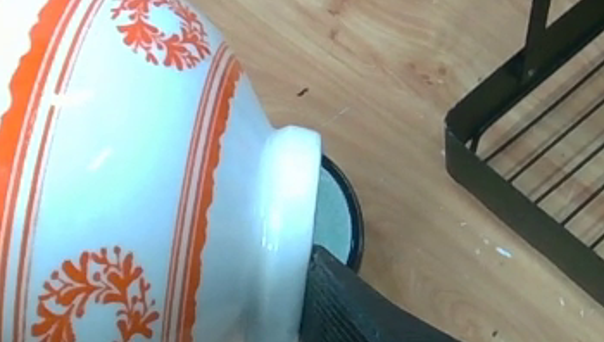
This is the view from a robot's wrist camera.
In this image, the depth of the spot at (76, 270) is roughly 11.0 cm.
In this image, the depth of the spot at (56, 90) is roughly 11.3 cm.
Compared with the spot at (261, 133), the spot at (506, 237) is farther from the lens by 30.2 cm.
